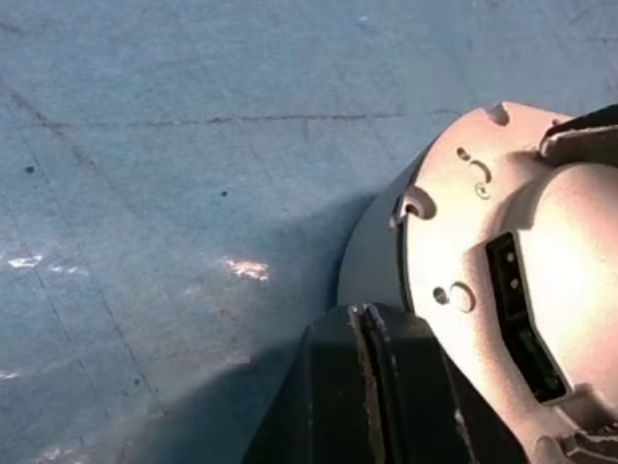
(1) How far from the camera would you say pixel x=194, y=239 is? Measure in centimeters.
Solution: ~12.8 centimeters.
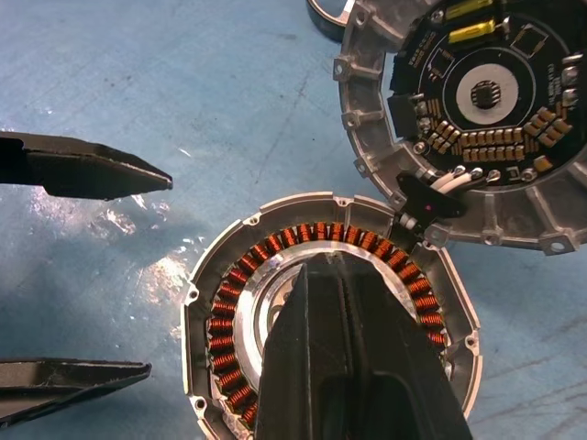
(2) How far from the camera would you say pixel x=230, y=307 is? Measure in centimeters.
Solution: ~12.9 centimeters.
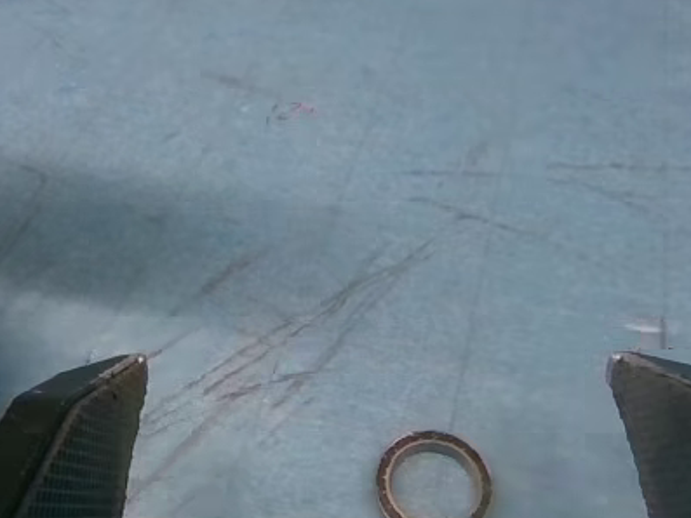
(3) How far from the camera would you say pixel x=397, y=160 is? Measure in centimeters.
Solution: ~17.9 centimeters.
